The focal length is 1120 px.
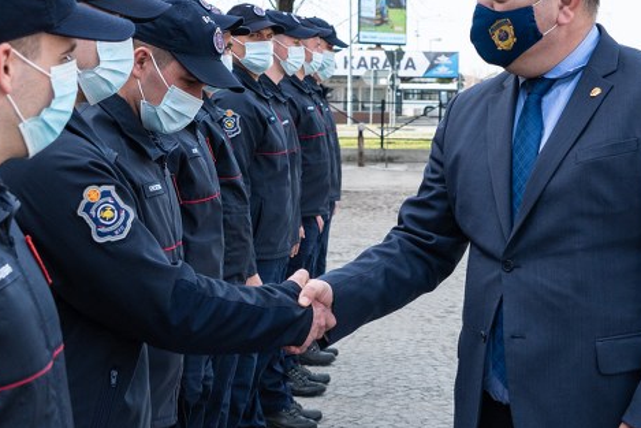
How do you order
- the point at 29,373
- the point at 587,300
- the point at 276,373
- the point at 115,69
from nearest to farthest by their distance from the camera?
the point at 29,373 < the point at 587,300 < the point at 115,69 < the point at 276,373

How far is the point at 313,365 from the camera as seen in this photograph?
843cm

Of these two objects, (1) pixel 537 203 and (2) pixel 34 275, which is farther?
(1) pixel 537 203

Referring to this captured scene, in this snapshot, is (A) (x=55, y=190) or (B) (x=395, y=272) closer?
(A) (x=55, y=190)

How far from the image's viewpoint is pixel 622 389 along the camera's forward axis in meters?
2.84

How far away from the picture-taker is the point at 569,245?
285 cm

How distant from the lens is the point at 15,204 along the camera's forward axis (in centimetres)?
221

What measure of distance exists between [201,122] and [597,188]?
2.86 m

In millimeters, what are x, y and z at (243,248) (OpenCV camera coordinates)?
(-372, 166, 5446)

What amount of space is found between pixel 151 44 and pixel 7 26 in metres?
1.83

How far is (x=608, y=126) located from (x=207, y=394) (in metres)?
2.35

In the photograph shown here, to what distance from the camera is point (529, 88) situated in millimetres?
3139

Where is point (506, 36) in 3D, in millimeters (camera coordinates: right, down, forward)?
(506, -485, 3063)

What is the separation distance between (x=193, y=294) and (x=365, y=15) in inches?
1625

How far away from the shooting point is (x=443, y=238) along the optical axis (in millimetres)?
3493

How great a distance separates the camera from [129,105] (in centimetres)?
351

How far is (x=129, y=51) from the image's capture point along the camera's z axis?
3408 millimetres

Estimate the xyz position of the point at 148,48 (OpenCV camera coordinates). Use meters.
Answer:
(-0.60, -0.58, 3.88)

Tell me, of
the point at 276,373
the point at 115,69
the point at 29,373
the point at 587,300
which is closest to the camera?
the point at 29,373

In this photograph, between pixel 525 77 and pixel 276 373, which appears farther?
pixel 276 373

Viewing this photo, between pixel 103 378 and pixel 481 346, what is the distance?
3.31 feet

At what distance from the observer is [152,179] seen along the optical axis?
3.32 metres

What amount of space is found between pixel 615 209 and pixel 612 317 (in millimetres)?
269
